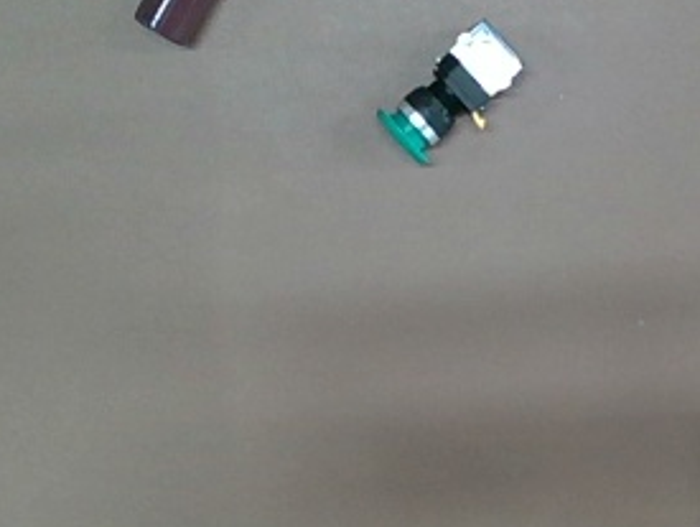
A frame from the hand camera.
| the surface at (230, 210) camera depth | 0.56 meters. |
| the surface at (240, 329) camera depth | 0.57 meters. |
| the surface at (645, 428) camera depth | 0.55 meters. |
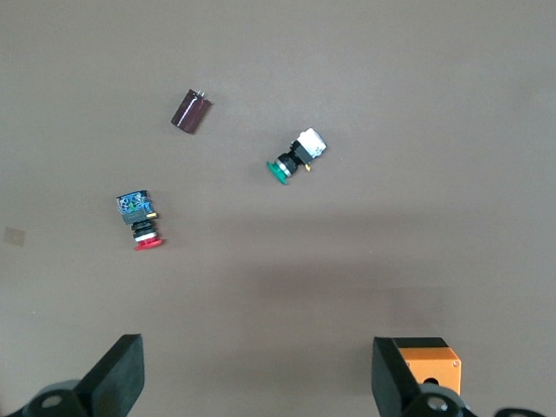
| the surface at (102, 173) camera depth | 0.55 meters. |
| the surface at (360, 14) camera depth | 0.50 meters. |
| the surface at (123, 287) camera depth | 0.57 meters. |
